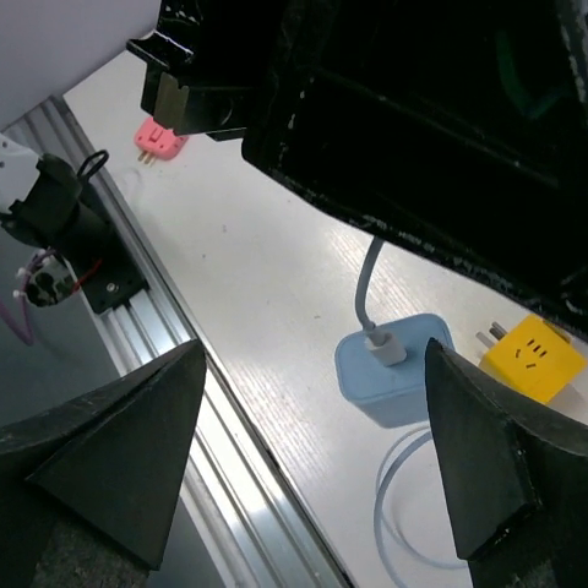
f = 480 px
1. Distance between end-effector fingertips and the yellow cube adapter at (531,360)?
Looks like 28.5 cm.
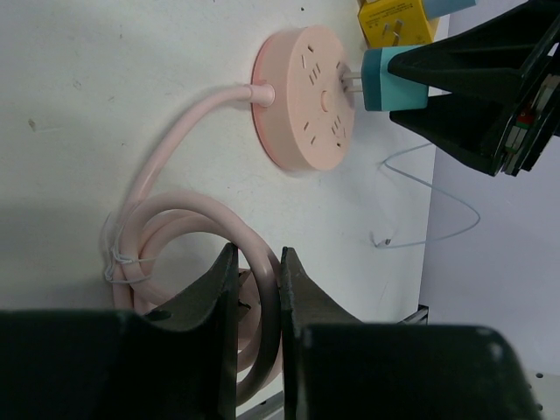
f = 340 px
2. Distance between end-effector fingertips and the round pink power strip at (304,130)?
Looks like 10.7 cm.
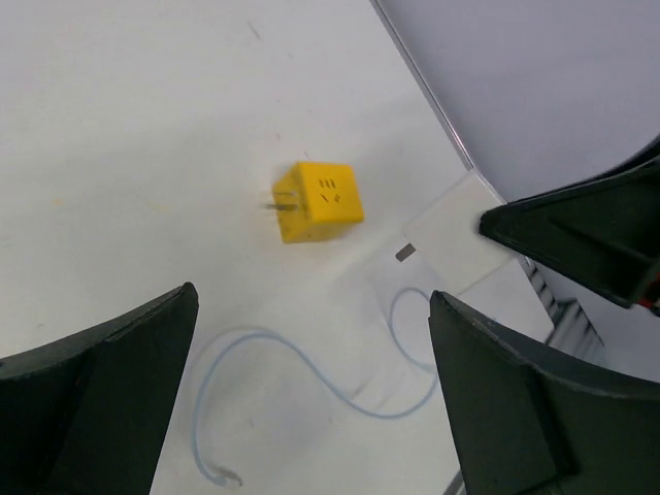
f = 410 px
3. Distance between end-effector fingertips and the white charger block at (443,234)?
Looks like 11.8 cm.
